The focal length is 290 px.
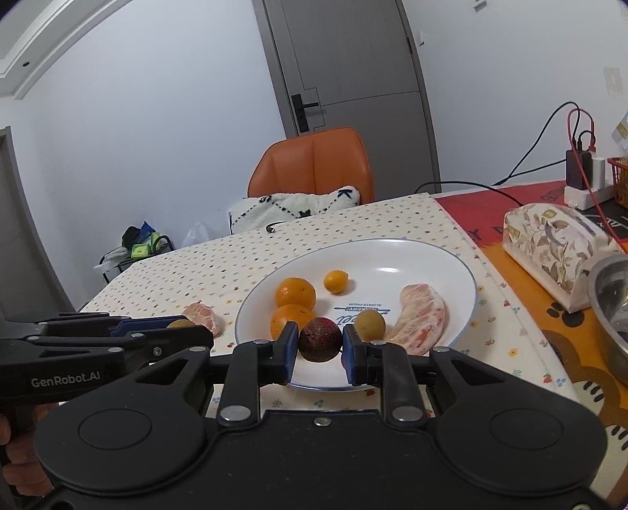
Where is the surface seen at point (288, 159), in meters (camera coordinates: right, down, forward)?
(-0.124, -0.363, 1.024)

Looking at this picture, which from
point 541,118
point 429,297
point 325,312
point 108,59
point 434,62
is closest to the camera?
point 429,297

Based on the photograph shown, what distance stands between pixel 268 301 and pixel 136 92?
2.059 metres

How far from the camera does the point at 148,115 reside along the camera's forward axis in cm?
154.2

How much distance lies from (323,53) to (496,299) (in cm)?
172.1

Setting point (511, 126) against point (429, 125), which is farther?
point (429, 125)

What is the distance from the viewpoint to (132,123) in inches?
61.16

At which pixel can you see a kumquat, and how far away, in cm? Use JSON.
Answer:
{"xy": [336, 281], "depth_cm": 30.1}

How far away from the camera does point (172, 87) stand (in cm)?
147.6

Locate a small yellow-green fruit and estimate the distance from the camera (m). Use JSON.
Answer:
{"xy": [370, 325], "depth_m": 0.223}

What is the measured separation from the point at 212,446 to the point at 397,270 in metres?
0.276

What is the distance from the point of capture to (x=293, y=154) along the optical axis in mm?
1020

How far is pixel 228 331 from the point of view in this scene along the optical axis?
30.3 centimetres

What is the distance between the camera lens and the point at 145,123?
1.566 metres

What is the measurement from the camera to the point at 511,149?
2.817 ft

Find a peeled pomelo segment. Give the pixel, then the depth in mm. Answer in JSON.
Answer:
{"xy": [422, 316], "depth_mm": 212}

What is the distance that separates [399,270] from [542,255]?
6.02 inches

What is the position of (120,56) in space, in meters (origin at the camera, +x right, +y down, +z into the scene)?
(-1.427, -1.435, 1.316)

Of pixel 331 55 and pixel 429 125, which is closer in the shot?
pixel 331 55

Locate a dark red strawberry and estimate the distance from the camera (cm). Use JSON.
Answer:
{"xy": [320, 339], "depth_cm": 12.5}

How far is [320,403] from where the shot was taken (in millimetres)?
195
